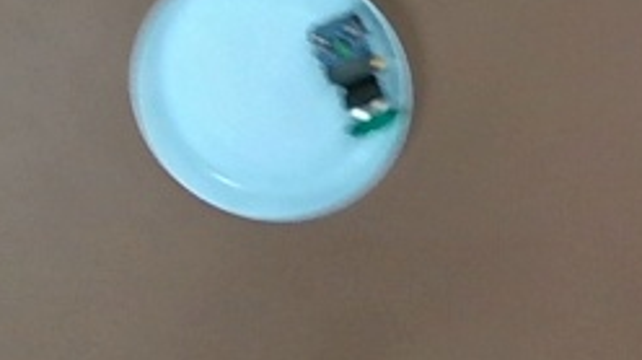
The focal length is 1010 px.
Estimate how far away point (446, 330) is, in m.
0.74
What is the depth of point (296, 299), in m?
0.73
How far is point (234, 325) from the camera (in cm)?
73.6
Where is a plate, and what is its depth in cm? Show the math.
Position in the image: (210, 97)
Endpoints: (130, 88), (412, 88)
Apparent span = 412 - 130 = 282 px
Physical span ≈ 19.0 cm
Distance from the camera = focal length * physical span / apparent span = 1010 * 19.0 / 282 = 68.0 cm
